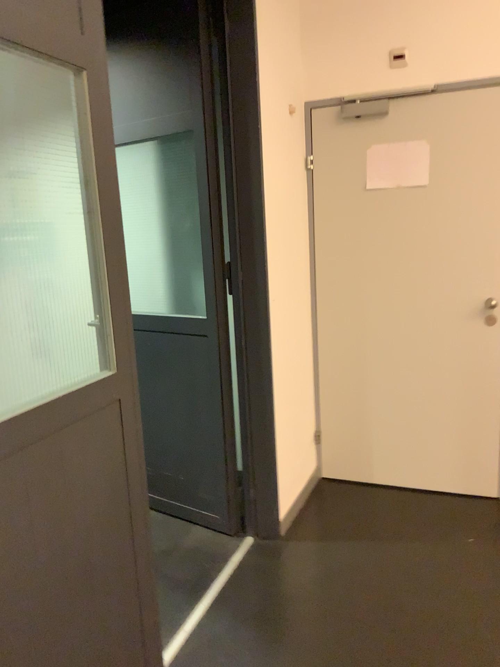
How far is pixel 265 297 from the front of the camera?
7.97ft

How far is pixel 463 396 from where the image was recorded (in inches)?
111

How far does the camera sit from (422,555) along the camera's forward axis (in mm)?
2391

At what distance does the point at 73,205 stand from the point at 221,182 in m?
1.02

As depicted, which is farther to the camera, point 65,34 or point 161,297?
point 161,297

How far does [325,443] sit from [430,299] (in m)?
0.99

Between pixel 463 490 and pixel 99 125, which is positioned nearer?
pixel 99 125

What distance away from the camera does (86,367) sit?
1.49 meters

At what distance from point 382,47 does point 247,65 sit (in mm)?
813

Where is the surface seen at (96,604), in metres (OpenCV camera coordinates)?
(-0.42, 0.75, 1.52)

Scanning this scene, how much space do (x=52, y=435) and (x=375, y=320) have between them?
6.43 ft

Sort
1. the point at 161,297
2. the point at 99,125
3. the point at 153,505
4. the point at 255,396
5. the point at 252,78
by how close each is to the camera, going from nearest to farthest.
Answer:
the point at 99,125 → the point at 252,78 → the point at 255,396 → the point at 161,297 → the point at 153,505

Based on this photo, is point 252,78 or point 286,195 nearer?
point 252,78

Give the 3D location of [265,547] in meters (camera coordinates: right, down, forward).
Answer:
(0.07, 0.97, 2.51)

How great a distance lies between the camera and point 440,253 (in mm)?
2740

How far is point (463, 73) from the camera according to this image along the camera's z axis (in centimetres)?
255

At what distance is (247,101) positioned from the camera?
228cm

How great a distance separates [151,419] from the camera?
9.17ft

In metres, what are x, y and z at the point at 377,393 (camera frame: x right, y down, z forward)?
(0.68, 0.33, 2.99)

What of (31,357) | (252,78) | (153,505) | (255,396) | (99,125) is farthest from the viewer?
(153,505)

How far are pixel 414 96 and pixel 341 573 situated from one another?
2173mm

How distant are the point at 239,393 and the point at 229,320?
0.33 m

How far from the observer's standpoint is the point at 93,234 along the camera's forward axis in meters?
1.51
